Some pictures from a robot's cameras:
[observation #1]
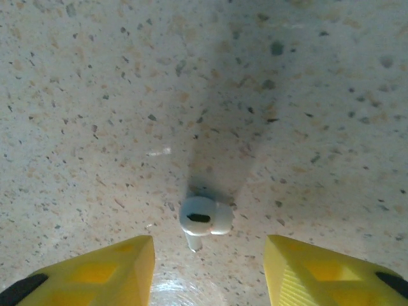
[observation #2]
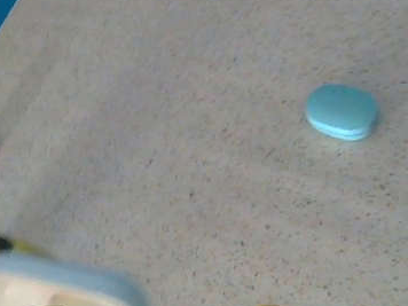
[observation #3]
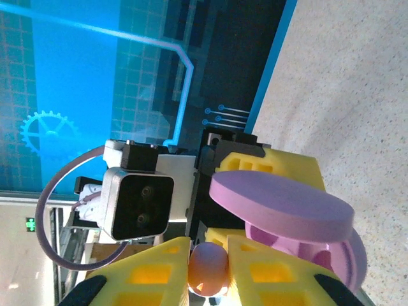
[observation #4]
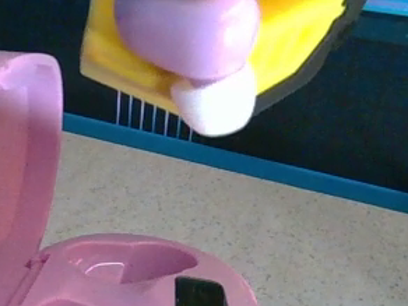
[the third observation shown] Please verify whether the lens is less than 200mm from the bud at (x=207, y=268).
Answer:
Yes
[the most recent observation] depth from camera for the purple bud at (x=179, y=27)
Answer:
71mm
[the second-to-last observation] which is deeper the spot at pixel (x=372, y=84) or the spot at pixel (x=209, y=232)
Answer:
The spot at pixel (x=372, y=84)
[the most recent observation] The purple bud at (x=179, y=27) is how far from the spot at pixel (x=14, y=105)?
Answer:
34mm
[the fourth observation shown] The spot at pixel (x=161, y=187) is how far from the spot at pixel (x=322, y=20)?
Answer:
519mm
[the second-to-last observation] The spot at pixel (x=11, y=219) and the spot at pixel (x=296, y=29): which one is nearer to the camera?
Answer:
The spot at pixel (x=296, y=29)
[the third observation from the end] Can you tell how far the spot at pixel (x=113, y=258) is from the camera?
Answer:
444mm
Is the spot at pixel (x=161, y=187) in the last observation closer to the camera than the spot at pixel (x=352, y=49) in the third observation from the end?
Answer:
No
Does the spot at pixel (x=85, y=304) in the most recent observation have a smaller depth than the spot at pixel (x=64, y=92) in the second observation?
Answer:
Yes
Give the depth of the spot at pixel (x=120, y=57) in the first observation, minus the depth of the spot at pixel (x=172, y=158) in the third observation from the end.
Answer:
-389mm
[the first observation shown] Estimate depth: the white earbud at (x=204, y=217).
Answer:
96mm
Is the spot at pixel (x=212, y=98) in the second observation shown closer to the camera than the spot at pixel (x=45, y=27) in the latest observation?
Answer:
Yes
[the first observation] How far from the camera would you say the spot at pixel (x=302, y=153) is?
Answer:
83mm
